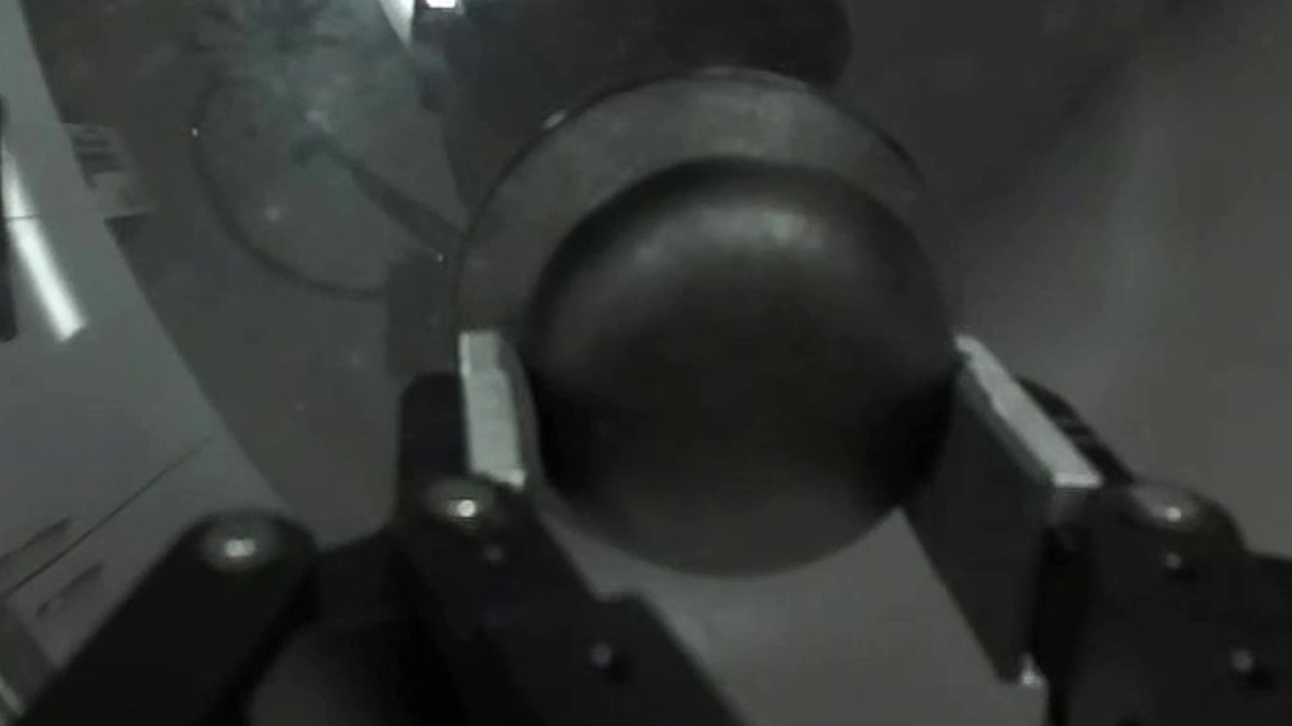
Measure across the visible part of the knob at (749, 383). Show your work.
Real size ≈ 5.9 cm
Opposite edges: (617, 93), (827, 555)
Size in pixels = √((827 - 617)² + (555 - 93)²) = 507 px
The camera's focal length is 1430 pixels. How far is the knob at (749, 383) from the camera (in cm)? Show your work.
Depth = focal length · real size / size in pixels = 1430 · 5.9 / 507 = 16.6 cm
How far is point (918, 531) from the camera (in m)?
0.166
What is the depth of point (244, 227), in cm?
22.1
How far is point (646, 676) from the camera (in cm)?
9.5
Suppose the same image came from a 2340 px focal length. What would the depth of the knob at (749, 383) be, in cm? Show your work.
Depth = focal length · real size / size in pixels = 2340 · 5.9 / 507 = 27.2 cm
